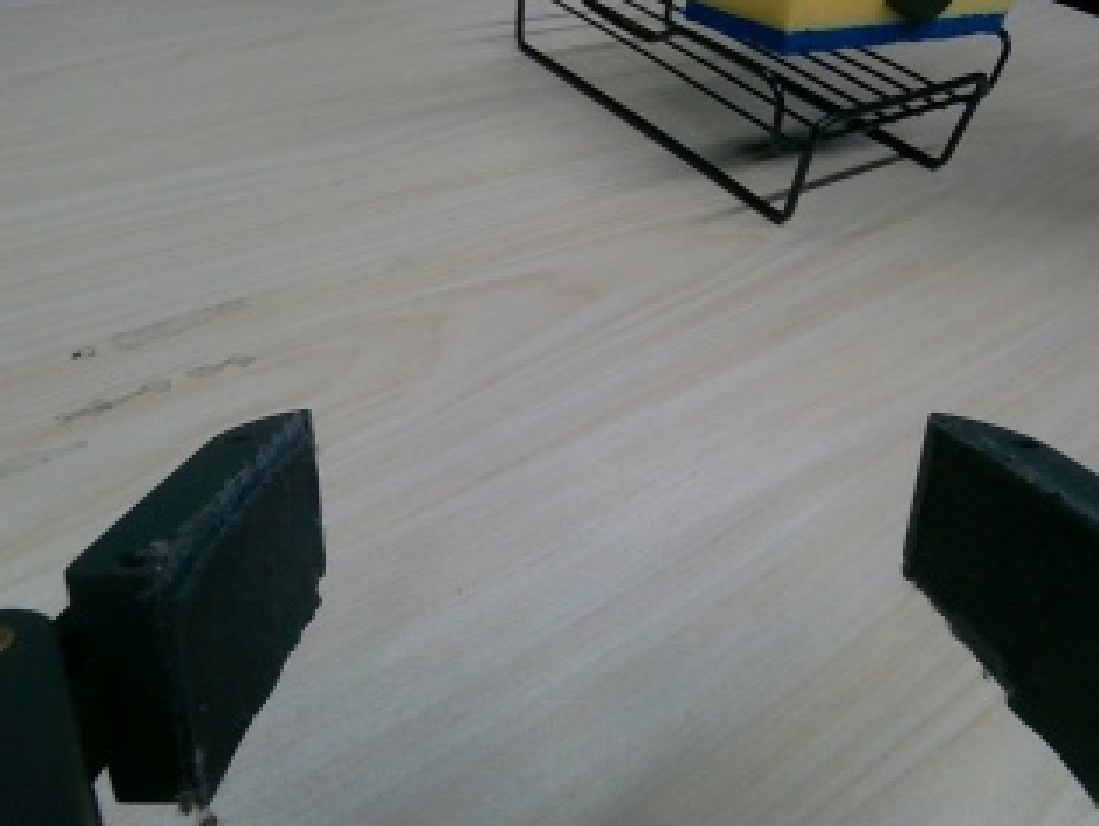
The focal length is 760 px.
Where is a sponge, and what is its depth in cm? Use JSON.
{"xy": [813, 29], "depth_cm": 26.8}
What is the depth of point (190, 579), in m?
0.067
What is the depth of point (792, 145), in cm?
34.8
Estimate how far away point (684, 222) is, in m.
0.298
